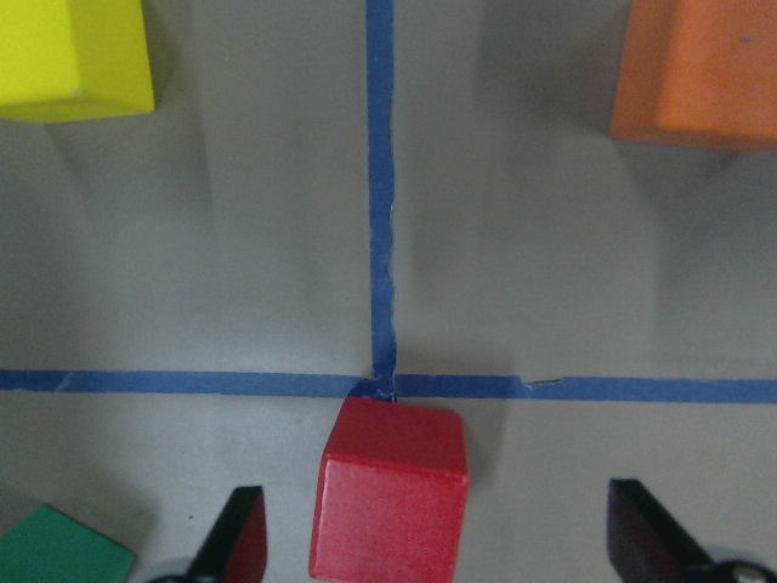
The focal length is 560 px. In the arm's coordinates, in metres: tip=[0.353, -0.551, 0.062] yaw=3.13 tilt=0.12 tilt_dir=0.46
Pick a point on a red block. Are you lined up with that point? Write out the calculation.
Red block: at (395, 476)
Where the gripper would land: (437, 449)
Offset right in the picture: about -0.014 m
Offset up in the picture: about -0.004 m
Picture right, in the arm's axes = (cos(yaw), sin(yaw)) = (cos(3.13), sin(3.13)) = (-1.000, 0.012)
Picture up, in the arm's axes = (-sin(yaw), cos(yaw)) = (-0.012, -1.000)
Move = offset right * picture right + offset up * picture up = -0.014 * (-1.000, 0.012) + (-0.004) * (-0.012, -1.000) = (0.014, 0.004) m
New position = tip + move = (0.353, -0.551) + (0.014, 0.004) = (0.367, -0.547) m
Length of the move = sqrt(0.014^2 + 0.004^2) = 0.015 m
Lined up (within 0.02 m)? 0.015 < 0.02, so yes
